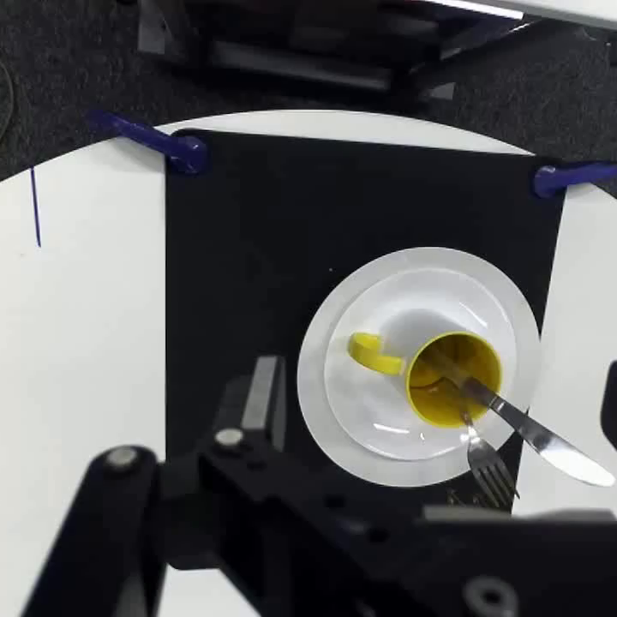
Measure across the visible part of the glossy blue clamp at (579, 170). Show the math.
Actual size ≈ 7.8 cm
Edge pixels: (532, 185), (609, 162)
Size in the image = √((609 - 532)² + (185 - 162)²) = 80 px
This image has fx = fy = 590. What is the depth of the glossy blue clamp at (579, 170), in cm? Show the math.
Distance from the camera = focal length · actual size / size in the image = 590 · 7.8 / 80 = 57.5 cm
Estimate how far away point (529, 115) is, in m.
1.293
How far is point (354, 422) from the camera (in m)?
0.558
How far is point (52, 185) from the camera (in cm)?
48.5
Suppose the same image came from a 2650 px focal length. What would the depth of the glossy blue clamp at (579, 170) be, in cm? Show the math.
Distance from the camera = focal length · actual size / size in the image = 2650 · 7.8 / 80 = 258.4 cm
